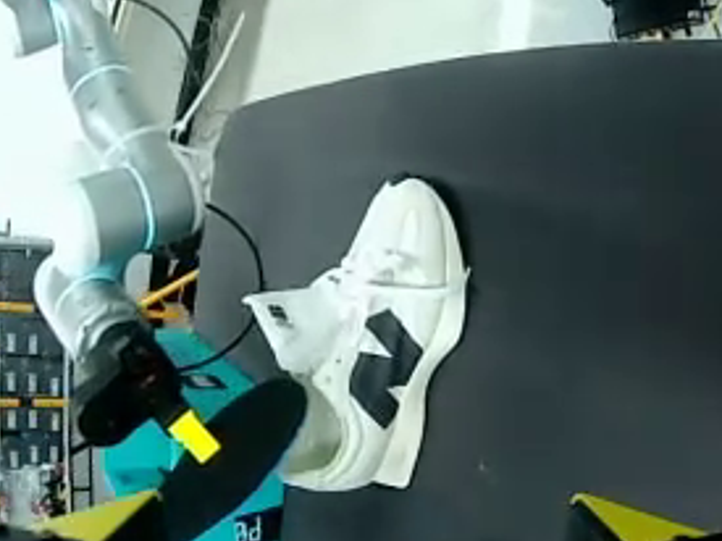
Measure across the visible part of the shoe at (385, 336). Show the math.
True size ~ 15.7 cm
Edge pixels: (277, 358), (463, 321)
Size in the image = sqrt((463 - 277)**2 + (358 - 321)**2) = 190 px
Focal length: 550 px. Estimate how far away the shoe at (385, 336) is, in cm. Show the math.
Distance from the camera = focal length * true size / size in the image = 550 * 15.7 / 190 = 45.4 cm
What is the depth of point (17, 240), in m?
2.449
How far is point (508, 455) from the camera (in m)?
0.416
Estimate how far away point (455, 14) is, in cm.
153.1
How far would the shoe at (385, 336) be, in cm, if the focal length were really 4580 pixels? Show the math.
Distance from the camera = focal length * true size / size in the image = 4580 * 15.7 / 190 = 378.5 cm
